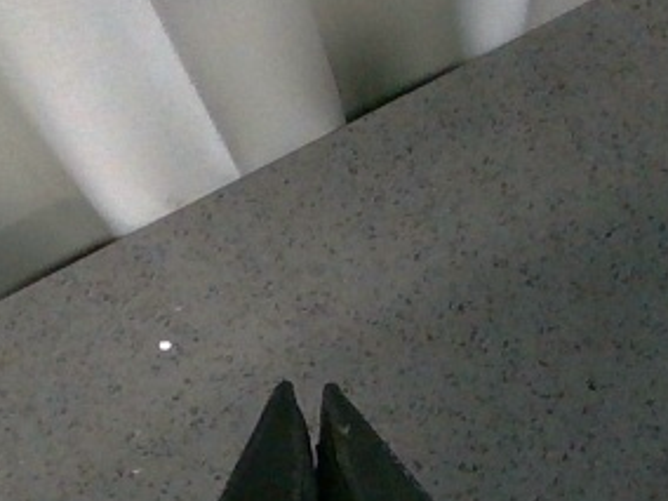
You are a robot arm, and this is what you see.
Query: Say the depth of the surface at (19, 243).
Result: The depth is 42.7 centimetres.
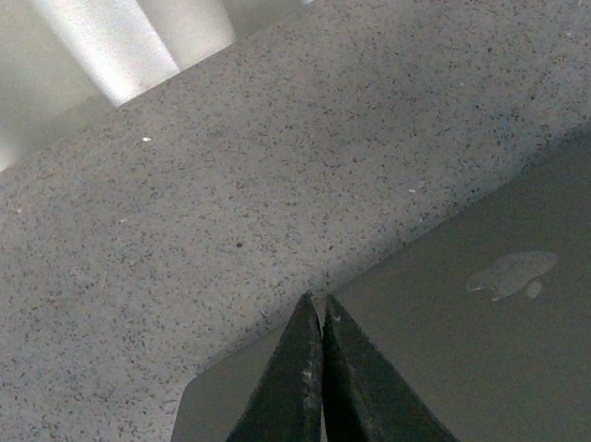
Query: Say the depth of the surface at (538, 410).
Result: The depth is 23.9 centimetres.
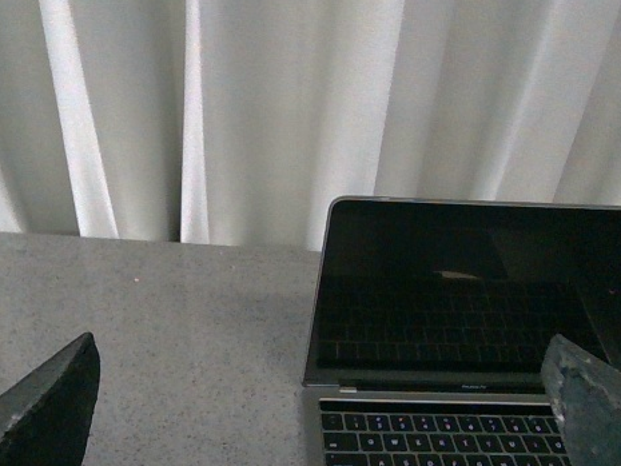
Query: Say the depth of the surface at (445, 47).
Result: The depth is 54.2 centimetres.
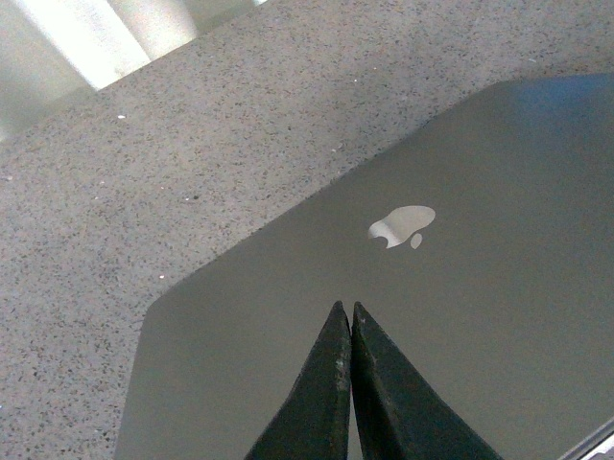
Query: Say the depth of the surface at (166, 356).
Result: The depth is 25.0 centimetres.
